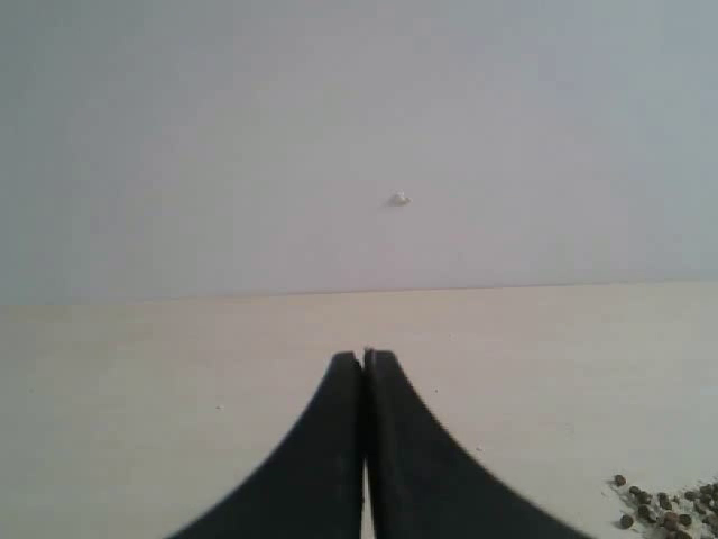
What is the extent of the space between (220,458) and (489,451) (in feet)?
0.689

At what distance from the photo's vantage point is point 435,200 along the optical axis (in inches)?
26.63

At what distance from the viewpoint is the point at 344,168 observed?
64.4cm

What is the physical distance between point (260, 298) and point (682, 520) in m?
0.478

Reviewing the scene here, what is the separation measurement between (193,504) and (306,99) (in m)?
0.409

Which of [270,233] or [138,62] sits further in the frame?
[270,233]

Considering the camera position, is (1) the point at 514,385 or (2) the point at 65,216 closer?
(1) the point at 514,385

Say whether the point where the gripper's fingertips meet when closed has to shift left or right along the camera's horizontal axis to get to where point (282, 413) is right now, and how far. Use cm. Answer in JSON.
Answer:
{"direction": "left", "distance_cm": 6.6}

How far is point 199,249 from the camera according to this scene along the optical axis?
2.161ft

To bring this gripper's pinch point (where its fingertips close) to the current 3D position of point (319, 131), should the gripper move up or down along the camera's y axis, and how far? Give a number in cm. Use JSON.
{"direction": "up", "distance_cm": 15.9}

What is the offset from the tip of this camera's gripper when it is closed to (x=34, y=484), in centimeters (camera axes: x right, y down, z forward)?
(-23.2, 13.9, 27.9)

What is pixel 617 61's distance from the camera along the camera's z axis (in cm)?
63.9

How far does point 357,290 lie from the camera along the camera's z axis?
0.711 metres

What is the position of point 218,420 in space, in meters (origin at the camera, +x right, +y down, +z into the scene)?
(-0.117, 0.148, 0.468)

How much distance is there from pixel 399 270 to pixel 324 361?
19.3 cm

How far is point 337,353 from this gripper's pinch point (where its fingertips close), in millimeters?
460

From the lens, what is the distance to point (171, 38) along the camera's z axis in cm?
56.4

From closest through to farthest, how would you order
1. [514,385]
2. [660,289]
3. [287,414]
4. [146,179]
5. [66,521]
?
1. [66,521]
2. [287,414]
3. [514,385]
4. [146,179]
5. [660,289]

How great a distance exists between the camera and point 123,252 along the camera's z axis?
64.7 cm

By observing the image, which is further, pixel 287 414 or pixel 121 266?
pixel 121 266

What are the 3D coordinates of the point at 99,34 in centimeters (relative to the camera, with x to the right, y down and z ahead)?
(-25.5, -20.8, 55.4)

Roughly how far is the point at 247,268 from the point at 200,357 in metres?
0.146

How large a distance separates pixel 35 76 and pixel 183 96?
143 millimetres

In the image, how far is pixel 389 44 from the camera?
0.595m

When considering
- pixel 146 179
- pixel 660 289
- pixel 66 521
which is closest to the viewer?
pixel 66 521

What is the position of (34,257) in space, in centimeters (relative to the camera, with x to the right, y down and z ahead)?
(-36.7, 1.5, 63.5)

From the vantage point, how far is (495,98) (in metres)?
0.636
